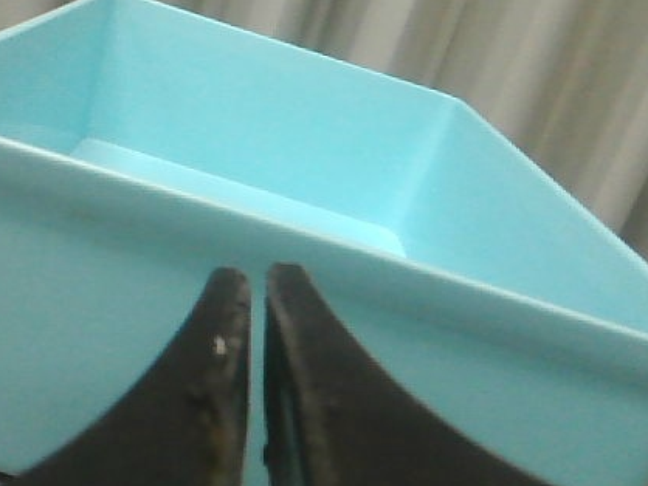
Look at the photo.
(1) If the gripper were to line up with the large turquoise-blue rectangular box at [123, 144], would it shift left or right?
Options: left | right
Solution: left
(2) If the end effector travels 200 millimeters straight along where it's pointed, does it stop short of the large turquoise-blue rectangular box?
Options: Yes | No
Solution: Yes
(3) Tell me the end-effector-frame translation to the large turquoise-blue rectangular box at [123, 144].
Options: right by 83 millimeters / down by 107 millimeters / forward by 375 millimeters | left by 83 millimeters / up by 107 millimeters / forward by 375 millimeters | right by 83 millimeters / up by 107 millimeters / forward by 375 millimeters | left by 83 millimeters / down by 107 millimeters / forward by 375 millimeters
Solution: left by 83 millimeters / down by 107 millimeters / forward by 375 millimeters
